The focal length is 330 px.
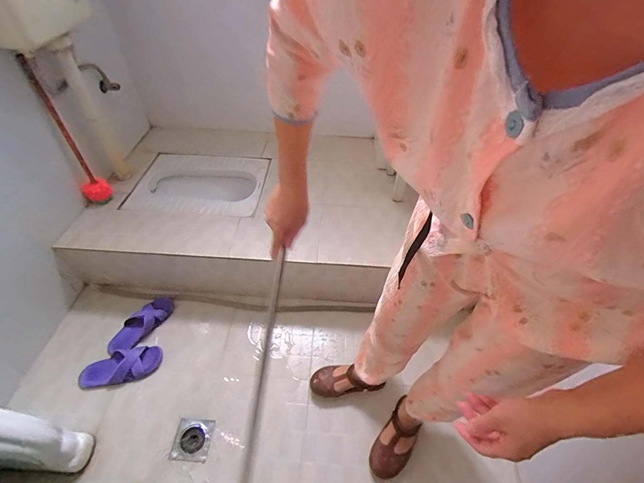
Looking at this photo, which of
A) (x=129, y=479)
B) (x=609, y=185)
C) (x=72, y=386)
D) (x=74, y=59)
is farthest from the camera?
(x=74, y=59)

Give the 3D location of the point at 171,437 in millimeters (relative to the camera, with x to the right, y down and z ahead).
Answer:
(-443, 578, 968)

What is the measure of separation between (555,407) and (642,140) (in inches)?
12.61

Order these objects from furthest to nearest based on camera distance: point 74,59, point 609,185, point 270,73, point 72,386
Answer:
point 74,59, point 72,386, point 270,73, point 609,185

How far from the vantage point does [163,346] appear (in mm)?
1144

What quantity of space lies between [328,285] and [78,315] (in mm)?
943

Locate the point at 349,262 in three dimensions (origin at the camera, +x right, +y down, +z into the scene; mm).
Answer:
(91, 70, 1089)

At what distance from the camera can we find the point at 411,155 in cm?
29.1

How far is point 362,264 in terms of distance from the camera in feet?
3.544

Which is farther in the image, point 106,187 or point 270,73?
point 106,187

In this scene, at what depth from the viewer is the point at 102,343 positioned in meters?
1.187

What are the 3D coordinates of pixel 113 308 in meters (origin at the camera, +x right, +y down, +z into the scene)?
(-0.786, 0.251, 1.238)

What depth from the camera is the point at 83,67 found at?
1314mm

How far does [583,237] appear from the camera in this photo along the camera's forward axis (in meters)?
0.177

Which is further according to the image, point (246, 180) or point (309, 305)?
point (246, 180)

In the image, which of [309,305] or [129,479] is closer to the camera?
[129,479]

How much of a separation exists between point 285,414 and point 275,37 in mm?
981

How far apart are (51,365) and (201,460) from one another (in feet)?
2.137

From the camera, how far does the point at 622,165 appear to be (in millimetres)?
142

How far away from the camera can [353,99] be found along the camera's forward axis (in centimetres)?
154.1

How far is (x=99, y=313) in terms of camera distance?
122.2 centimetres

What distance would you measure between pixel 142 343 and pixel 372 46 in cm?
122.7

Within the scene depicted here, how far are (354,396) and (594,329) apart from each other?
0.794 meters
